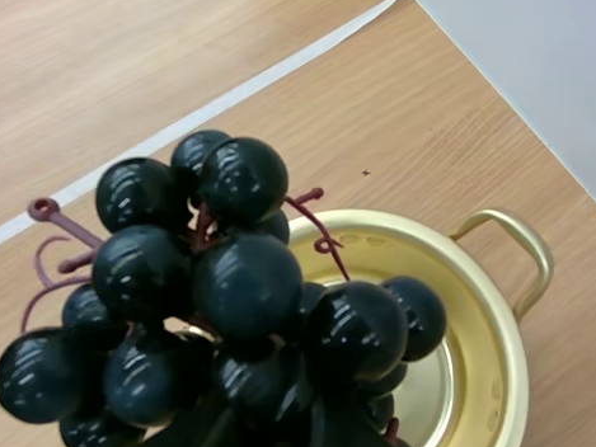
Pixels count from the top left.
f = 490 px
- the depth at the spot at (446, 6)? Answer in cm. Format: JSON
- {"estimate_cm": 35.8}
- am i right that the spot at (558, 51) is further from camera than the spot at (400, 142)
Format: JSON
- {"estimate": false}
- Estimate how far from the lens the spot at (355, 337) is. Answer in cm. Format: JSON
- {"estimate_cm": 9.8}
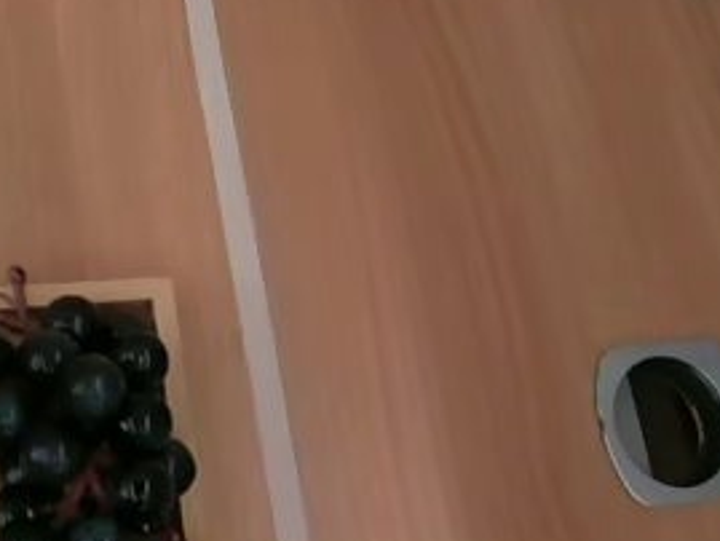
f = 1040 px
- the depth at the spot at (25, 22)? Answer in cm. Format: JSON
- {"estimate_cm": 40.7}
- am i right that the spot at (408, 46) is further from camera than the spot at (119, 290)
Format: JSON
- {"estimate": true}
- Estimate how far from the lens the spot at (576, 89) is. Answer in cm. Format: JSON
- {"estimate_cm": 48.2}
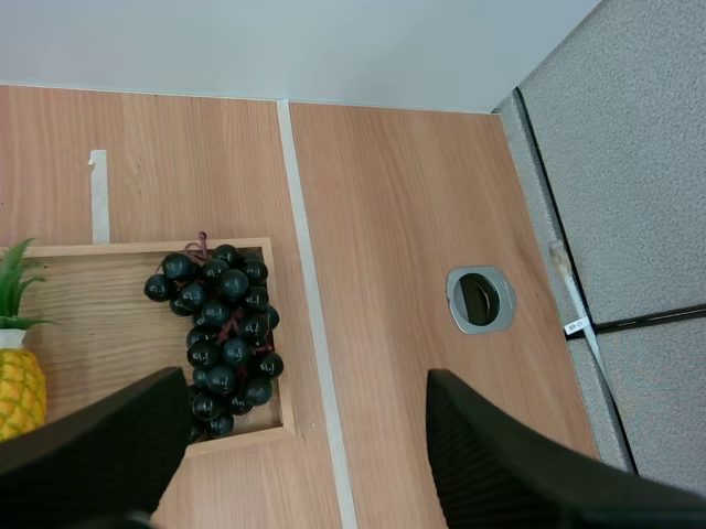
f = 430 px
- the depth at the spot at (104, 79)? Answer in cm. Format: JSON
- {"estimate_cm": 36.1}
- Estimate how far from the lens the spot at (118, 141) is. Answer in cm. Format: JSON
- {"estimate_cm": 36.4}
